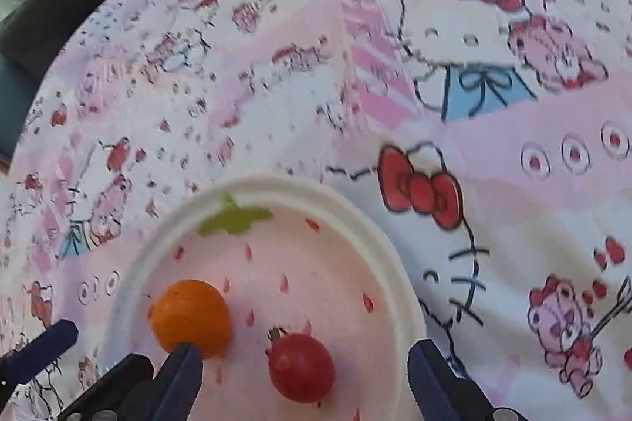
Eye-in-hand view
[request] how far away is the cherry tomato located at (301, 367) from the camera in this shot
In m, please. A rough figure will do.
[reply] About 0.15 metres.
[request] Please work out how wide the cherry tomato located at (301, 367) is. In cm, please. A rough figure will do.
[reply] About 3 centimetres.
